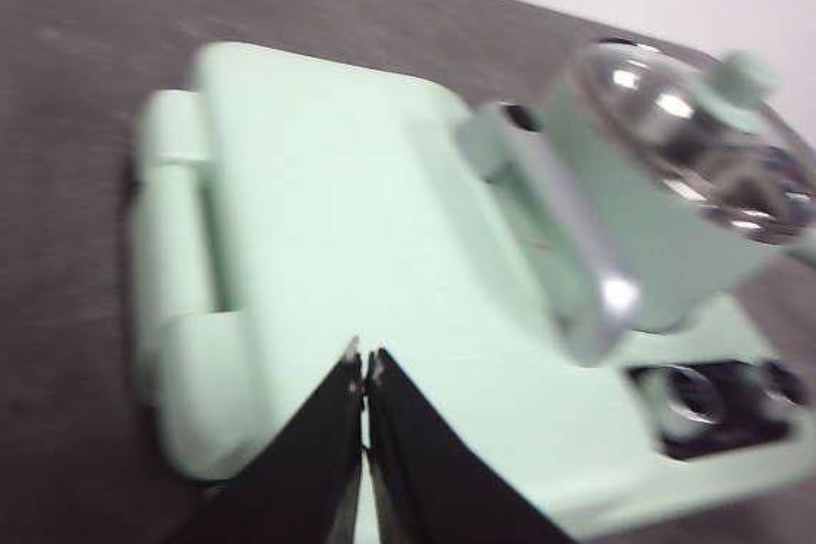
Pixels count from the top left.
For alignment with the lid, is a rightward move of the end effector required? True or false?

true

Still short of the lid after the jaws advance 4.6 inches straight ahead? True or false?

true

